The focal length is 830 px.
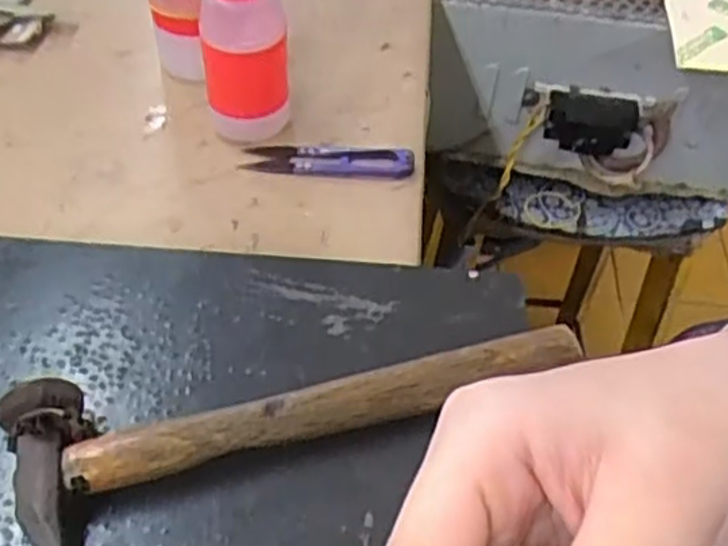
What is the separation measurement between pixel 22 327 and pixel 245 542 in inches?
5.78

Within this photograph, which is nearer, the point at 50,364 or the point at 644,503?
the point at 644,503

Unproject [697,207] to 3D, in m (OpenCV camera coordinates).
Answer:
(0.293, -0.058, 0.738)

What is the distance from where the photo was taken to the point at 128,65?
53.8 centimetres

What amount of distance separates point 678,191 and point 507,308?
0.416 m

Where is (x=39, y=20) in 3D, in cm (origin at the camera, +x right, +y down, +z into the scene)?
(-21.5, -16.7, 55.1)

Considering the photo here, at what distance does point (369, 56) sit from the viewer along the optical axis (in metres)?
0.556

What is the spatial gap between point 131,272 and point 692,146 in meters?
0.510

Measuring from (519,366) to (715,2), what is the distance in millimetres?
438

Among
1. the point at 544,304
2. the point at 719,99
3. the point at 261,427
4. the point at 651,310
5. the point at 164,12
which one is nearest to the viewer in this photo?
the point at 261,427

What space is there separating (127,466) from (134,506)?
21 mm

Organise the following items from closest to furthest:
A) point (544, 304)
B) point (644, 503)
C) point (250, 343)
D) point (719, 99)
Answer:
point (644, 503)
point (250, 343)
point (719, 99)
point (544, 304)

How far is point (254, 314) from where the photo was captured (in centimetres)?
39.3

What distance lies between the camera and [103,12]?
56.7 centimetres

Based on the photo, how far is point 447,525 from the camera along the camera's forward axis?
17.1 centimetres

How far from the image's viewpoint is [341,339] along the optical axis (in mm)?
387

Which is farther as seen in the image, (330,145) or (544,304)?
(544,304)

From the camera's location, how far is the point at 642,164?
69.0 centimetres

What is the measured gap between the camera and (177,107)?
51.3 centimetres

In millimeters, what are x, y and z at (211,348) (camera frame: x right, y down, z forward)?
(-70, 34, 380)

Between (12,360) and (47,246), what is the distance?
64 millimetres

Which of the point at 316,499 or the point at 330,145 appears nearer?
the point at 316,499

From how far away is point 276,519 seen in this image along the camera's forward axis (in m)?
0.331
